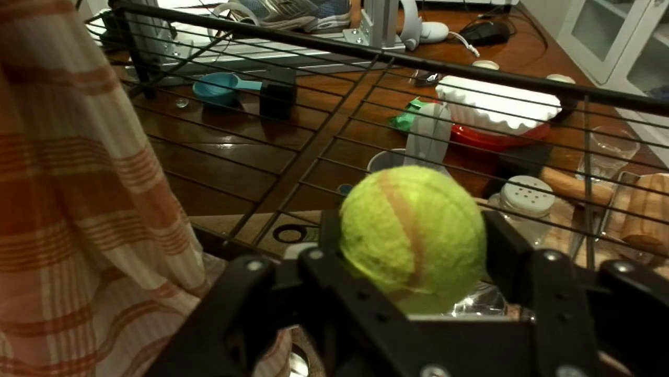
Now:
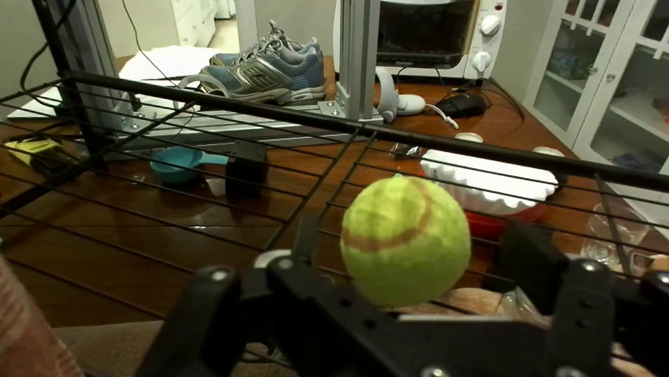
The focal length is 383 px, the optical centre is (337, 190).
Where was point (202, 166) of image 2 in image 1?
[238, 92]
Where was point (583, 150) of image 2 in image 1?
[617, 80]
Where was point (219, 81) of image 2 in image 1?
[248, 9]
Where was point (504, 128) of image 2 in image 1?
[526, 56]
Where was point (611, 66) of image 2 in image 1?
out of view
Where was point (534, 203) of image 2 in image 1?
[537, 124]
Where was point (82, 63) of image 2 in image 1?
out of view
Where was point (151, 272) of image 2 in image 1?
[202, 179]
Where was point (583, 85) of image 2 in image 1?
[627, 10]
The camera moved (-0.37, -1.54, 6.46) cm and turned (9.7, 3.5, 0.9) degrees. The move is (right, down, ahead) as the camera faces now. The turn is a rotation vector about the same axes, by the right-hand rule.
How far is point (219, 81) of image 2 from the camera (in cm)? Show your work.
Match in image 1: (248, 9)
Lens distortion: small
With the camera's turn undone = (248, 9) rotated by (-9.7, -3.5, -0.9) degrees = (227, 82)
Disparity in x = 227 - 219 = 8 px, too small to triangulate
Estimated depth ≈ 69.0 cm
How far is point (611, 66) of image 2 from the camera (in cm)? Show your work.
Match in image 1: out of view, so can't triangulate
Estimated depth ≈ 173.0 cm
